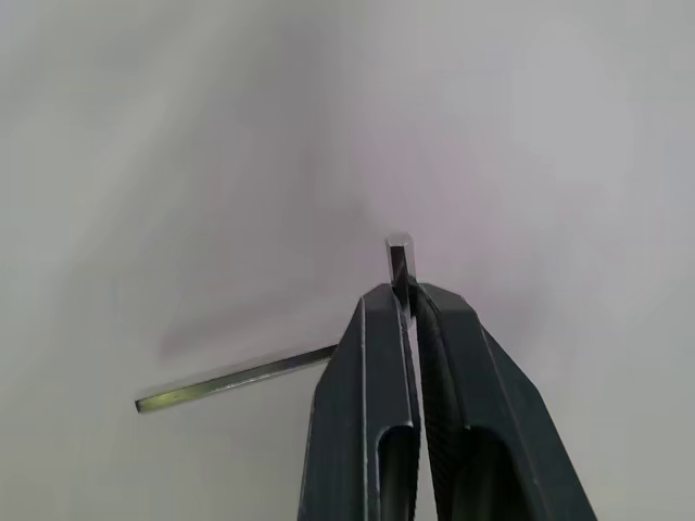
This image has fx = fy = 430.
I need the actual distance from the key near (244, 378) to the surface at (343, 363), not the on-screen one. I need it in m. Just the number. 0.052
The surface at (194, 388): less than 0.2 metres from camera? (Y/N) Y
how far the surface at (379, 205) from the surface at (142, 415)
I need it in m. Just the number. 0.085
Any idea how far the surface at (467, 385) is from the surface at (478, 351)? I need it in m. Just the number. 0.007
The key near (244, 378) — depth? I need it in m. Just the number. 0.110
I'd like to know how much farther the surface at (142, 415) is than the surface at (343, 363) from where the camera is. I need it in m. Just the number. 0.040
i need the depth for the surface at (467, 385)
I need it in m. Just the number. 0.063
